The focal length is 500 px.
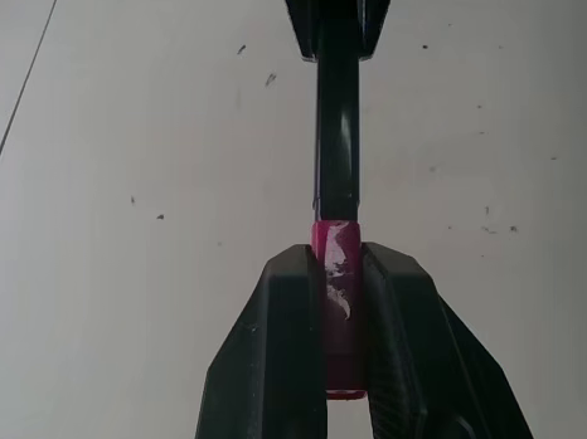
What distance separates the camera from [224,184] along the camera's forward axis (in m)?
0.19

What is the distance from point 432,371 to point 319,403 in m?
0.01

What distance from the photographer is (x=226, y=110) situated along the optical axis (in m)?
0.21

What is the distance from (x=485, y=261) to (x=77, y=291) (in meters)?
0.15

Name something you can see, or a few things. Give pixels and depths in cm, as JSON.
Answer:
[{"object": "tiny red-pink cylindrical plastic cap", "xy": [338, 294], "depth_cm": 9.0}]

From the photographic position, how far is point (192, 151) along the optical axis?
20.5cm

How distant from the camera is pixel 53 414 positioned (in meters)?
0.17

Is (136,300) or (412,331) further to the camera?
(136,300)

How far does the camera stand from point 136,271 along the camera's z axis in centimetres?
18.6

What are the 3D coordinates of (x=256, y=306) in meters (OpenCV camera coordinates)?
(-0.006, 0.013, 0.076)

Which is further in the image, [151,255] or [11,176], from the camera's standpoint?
[11,176]

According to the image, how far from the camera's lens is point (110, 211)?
0.21m

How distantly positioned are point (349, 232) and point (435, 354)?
34 mm

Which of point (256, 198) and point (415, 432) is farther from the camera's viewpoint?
point (256, 198)

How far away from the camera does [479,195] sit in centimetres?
15.3

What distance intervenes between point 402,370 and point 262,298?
0.074 feet

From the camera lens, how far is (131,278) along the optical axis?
18.5 cm

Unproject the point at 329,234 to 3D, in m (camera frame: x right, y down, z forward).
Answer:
(0.007, 0.003, 0.095)
